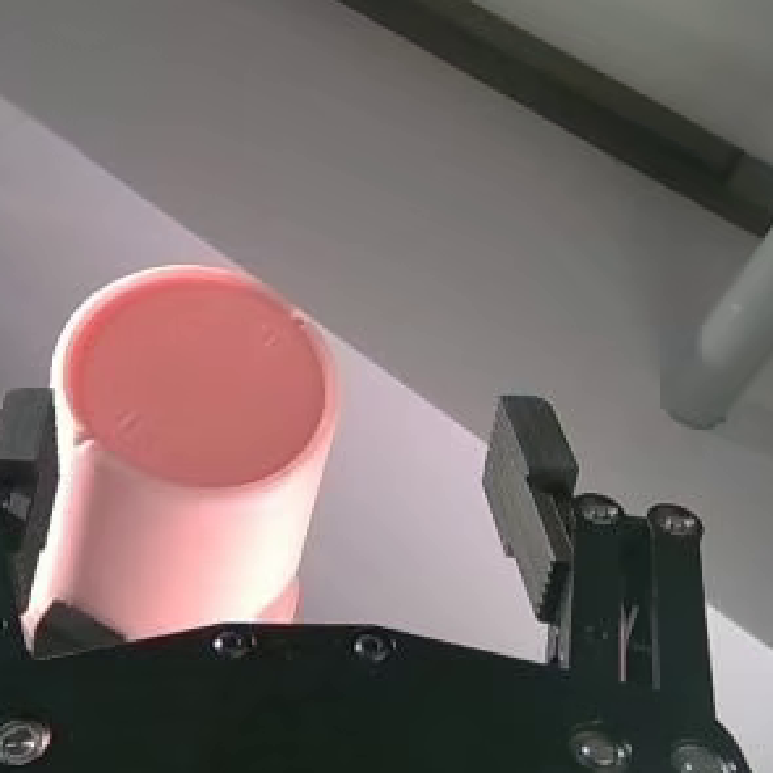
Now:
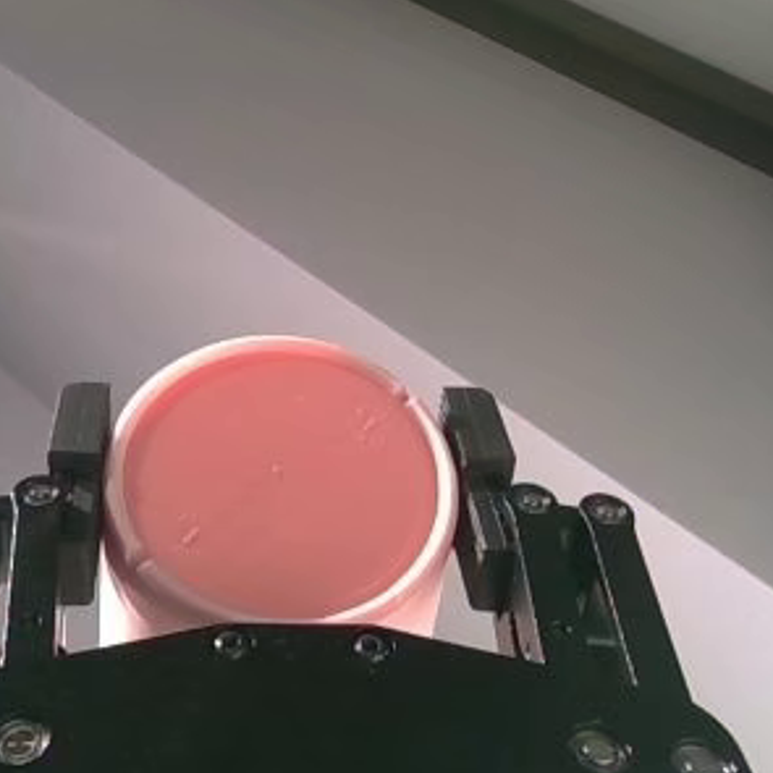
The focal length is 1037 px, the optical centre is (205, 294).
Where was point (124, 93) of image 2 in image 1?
[21, 56]
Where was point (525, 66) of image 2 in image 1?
[407, 49]
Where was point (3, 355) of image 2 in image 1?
out of view
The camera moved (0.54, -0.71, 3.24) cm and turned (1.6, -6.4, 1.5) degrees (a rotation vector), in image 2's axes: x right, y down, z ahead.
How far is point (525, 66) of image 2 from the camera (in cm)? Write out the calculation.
Same point in image 1: (407, 49)
Lens distortion: small
Corrected for the turn = (407, 49) rotated by (-1.6, 6.4, -1.5) degrees = (522, 66)
Disparity in x = 522 - 525 = -3 px, too small to triangulate
Depth: about 96.8 cm
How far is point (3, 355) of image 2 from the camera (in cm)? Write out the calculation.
Same point in image 1: out of view, so can't triangulate
Depth: about 135.6 cm
